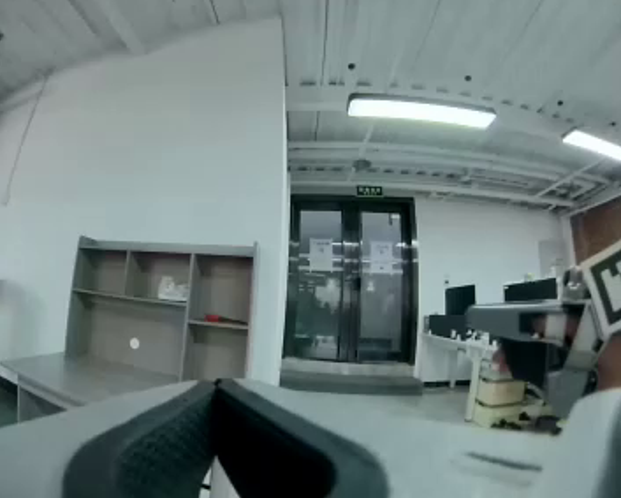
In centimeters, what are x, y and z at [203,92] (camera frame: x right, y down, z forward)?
(-54.3, -89.2, 127.6)

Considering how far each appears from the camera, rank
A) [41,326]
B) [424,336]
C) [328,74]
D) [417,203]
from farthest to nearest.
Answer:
[417,203] → [424,336] → [328,74] → [41,326]

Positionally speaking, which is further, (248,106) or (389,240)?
(389,240)

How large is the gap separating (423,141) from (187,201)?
110.56 inches

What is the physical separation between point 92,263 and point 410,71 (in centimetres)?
272.5

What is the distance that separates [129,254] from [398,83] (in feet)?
8.237

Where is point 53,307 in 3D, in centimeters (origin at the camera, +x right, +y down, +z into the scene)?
(-134.8, 32.4, 96.4)

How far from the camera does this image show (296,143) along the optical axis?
9.271ft

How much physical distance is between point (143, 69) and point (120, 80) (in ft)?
0.581

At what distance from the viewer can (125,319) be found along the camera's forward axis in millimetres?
1007

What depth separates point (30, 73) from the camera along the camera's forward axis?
3.908ft

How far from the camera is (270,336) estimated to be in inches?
41.82

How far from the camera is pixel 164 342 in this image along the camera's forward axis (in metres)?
1.011

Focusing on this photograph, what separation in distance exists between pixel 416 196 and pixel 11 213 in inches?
186.65

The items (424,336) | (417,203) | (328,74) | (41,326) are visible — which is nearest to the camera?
(41,326)

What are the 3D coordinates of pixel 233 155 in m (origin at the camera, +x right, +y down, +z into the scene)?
(-0.353, -0.456, 1.206)

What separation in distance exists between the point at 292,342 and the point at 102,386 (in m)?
3.077

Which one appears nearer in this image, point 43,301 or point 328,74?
point 43,301

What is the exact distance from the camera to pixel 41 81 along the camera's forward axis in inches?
49.31

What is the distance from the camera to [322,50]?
5.966 ft

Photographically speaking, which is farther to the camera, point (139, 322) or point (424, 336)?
point (424, 336)

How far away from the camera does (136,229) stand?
109.2 cm

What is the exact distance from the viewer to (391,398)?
121.18 inches
